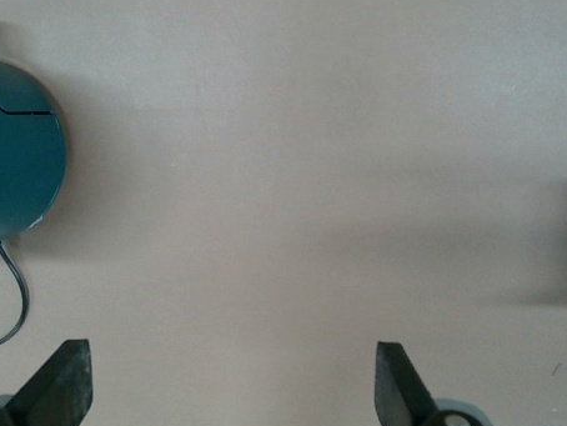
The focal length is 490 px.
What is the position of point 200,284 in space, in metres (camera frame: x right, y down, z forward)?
(-0.110, 0.093, 0.638)

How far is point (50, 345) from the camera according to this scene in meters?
0.657

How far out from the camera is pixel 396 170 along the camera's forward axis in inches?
23.96

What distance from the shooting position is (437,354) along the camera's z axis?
2.144ft

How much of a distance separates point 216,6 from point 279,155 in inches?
7.72

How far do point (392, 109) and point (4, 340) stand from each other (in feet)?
1.974

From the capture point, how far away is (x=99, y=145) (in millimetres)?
605

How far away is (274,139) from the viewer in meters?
0.602

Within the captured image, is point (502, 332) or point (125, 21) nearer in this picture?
point (125, 21)

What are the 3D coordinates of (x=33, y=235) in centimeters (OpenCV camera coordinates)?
(-33.2, 3.0, 62.8)

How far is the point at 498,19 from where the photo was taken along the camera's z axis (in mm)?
574

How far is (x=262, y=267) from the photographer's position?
0.634 metres

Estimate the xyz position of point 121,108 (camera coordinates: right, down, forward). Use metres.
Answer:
(-0.204, -0.132, 0.596)

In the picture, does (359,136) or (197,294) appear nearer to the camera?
(359,136)

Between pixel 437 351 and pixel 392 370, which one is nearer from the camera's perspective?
pixel 392 370

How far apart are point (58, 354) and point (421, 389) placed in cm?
10.2

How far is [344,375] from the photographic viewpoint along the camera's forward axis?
66.0 centimetres

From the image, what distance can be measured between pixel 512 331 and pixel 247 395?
36.0 cm

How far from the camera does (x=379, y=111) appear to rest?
0.595 metres

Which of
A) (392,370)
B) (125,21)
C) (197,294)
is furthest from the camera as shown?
(197,294)

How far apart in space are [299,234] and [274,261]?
0.049 meters

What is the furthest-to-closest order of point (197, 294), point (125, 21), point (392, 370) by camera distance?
1. point (197, 294)
2. point (125, 21)
3. point (392, 370)

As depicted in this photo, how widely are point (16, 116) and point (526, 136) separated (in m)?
0.592
